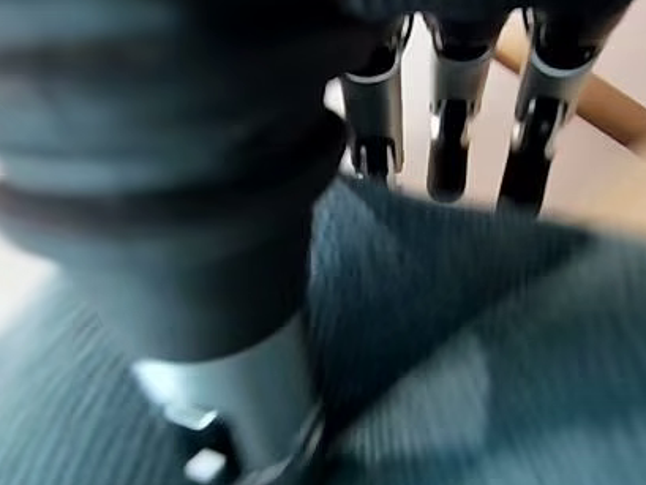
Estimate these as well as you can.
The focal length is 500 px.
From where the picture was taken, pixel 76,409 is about 7.6 cm away.
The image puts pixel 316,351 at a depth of 8.0 cm.
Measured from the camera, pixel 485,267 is 8.5 cm away.
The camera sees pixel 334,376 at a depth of 8.0 cm.
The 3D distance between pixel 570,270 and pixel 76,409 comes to 7.9 cm.
